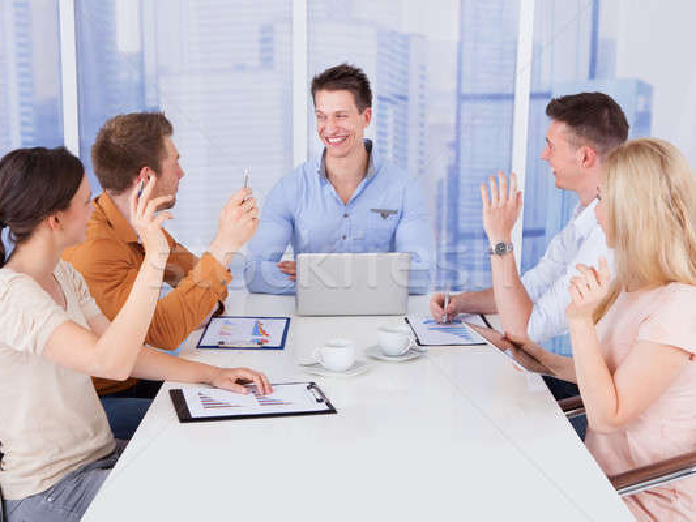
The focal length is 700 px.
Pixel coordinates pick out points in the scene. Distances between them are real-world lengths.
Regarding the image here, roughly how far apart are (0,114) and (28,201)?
2.16 meters

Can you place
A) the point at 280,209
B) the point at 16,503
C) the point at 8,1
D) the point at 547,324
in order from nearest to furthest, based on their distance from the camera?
the point at 16,503 < the point at 547,324 < the point at 280,209 < the point at 8,1

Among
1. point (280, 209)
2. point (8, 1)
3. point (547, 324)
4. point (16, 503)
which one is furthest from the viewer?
point (8, 1)

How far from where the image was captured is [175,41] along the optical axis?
10.2 feet

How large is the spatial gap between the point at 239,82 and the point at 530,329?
199cm

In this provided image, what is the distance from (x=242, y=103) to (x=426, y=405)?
2.28 meters

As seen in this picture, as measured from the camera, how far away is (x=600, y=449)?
127 centimetres

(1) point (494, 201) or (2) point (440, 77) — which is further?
(2) point (440, 77)

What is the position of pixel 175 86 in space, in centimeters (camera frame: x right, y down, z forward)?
(-78, -79, 315)

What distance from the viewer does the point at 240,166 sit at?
3242 millimetres

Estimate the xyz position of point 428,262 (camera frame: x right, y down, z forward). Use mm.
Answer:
(261, 6, 2265)

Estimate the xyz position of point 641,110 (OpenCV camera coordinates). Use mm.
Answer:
(1299, -667, 3128)

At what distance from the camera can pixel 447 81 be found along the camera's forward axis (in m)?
3.16

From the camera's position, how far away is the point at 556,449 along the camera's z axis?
1.03 m

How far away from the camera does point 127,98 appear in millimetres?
3167

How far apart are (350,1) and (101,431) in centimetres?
239

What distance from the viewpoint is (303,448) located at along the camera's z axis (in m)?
1.03

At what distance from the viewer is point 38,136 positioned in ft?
10.2

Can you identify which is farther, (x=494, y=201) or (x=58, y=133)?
(x=58, y=133)

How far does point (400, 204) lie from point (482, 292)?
784mm

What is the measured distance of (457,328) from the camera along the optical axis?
170 cm

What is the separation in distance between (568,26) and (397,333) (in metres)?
2.21
